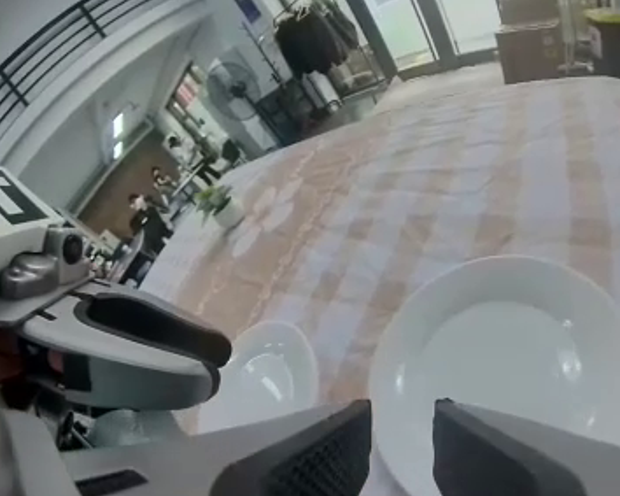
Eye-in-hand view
Does the point at 258,305 or the point at 601,298 sit farther from the camera? -> point at 258,305
please estimate depth for the point at 501,333
(Unit: inches) Roughly is fine. Just the number. -> 5
What's the camera depth reading for the point at 240,81? (Unit: inches) Roughly is fine. Just the number. -> 148
From where this photo was taken, how far away is the point at 489,297? (Unit: inches) Roughly is fine. Just the number. -> 6
